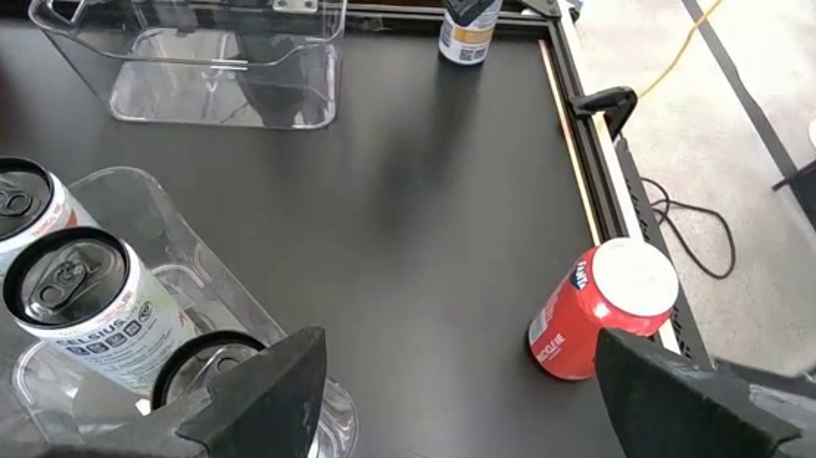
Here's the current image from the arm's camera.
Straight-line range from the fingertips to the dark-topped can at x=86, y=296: 20cm.
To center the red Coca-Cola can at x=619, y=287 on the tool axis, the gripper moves 11cm right and 6cm down.
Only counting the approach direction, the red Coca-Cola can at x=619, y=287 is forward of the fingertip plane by 17cm.
